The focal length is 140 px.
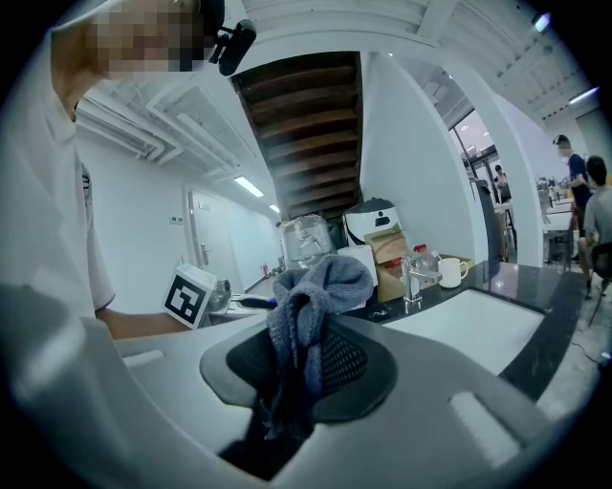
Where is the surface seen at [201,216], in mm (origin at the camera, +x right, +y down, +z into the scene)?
(-1618, -388, 2005)

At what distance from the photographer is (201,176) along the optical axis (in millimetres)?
2074

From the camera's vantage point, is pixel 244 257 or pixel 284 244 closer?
pixel 284 244

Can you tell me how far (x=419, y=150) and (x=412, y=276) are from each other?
3.614ft

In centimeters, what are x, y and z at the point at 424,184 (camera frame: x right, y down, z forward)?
(97.5, -45.2, 92.3)

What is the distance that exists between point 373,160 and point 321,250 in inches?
52.27

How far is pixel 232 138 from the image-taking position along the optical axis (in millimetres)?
1688

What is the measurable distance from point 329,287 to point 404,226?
1.640 metres

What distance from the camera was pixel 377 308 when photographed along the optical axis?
44.1 centimetres

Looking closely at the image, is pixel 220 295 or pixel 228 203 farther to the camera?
pixel 228 203

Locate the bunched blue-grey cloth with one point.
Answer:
(315, 286)

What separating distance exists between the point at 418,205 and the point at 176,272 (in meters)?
1.539

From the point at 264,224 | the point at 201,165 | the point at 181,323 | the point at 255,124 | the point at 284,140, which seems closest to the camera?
the point at 181,323

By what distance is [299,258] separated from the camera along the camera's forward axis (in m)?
1.467

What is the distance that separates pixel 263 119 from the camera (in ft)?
4.164

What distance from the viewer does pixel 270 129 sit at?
1364 millimetres

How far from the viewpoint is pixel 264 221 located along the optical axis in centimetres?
468.6

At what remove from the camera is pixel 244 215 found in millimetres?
3473
